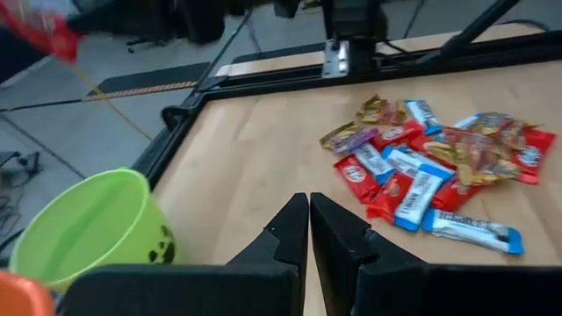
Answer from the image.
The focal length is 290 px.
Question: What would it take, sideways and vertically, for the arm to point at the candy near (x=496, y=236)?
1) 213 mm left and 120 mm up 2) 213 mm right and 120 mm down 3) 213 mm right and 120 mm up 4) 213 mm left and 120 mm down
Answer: 2

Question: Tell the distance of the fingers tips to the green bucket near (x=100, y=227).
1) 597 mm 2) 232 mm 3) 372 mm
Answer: 3

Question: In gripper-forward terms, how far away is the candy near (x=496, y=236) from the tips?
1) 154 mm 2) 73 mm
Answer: 1

